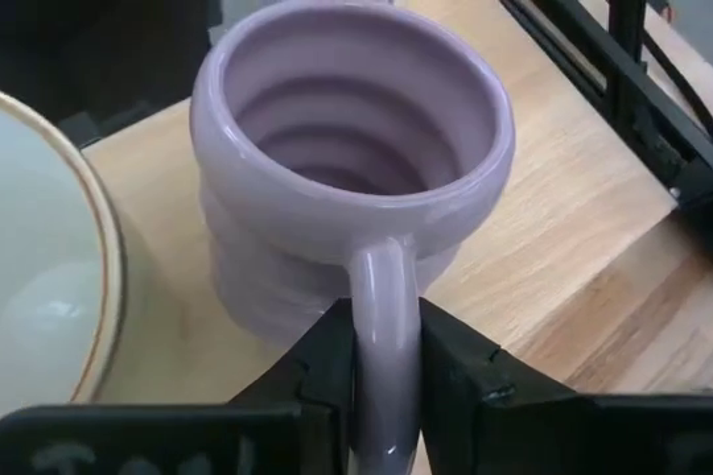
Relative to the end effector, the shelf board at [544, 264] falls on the right.
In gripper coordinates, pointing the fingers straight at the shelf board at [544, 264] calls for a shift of 10.0 cm to the right and 3.6 cm down.
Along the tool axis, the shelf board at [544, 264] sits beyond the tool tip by 11.0 cm.
